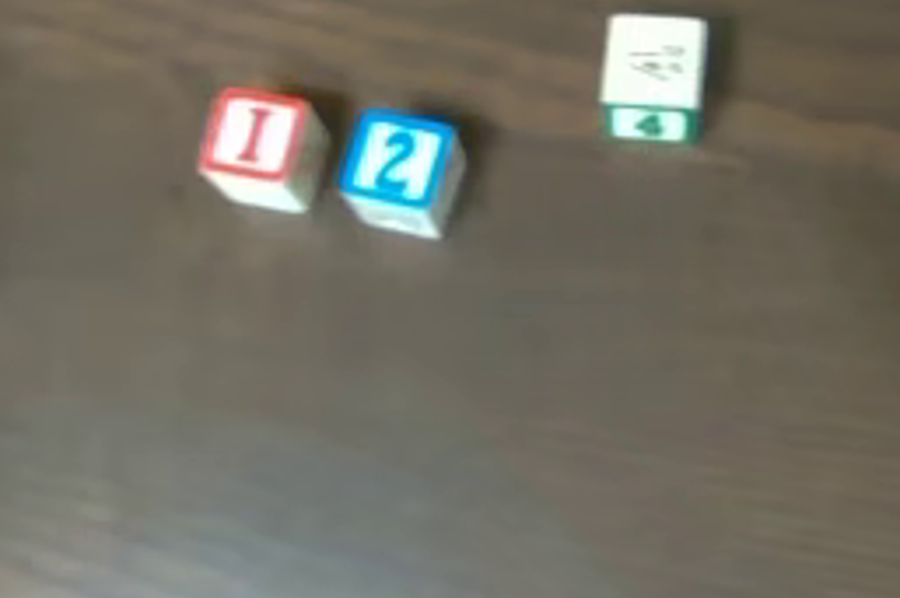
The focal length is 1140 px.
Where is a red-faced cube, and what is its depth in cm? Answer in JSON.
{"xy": [264, 145], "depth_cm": 36.6}
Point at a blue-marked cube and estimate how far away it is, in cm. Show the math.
Position in the image: (397, 173)
Edge pixels: (346, 161), (459, 184)
Size in the image = √((459 - 346)² + (184 - 161)²) = 115 px
True size ≈ 3.7 cm
Distance = focal length × true size / size in the image = 1140 × 3.7 / 115 = 36.7 cm
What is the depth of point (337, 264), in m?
0.387
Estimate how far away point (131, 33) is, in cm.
41.7
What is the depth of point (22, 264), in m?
0.404
